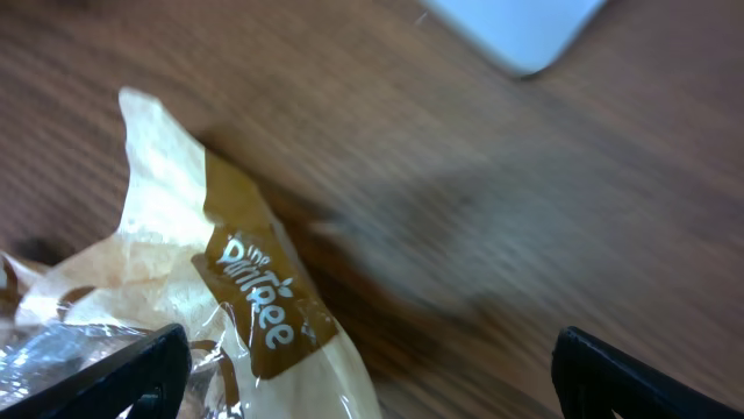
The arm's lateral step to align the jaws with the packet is 6.5 centimeters to the left.
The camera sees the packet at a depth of 14.0 centimeters.
